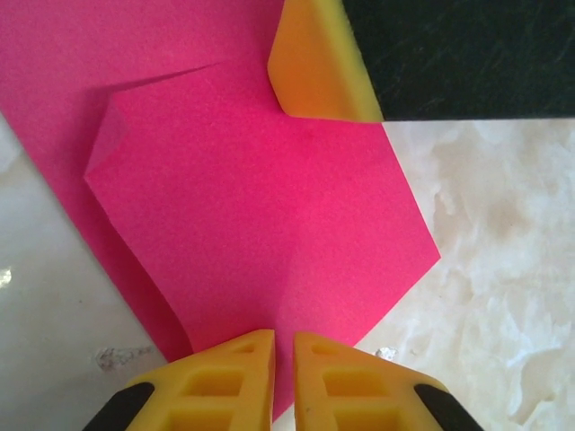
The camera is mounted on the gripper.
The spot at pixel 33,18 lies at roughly 73 millimetres from the camera.
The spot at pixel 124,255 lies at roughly 80 millimetres from the camera.
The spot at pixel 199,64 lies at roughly 89 millimetres from the camera.
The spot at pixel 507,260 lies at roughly 152 millimetres from the camera.
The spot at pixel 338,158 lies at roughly 109 millimetres from the camera.
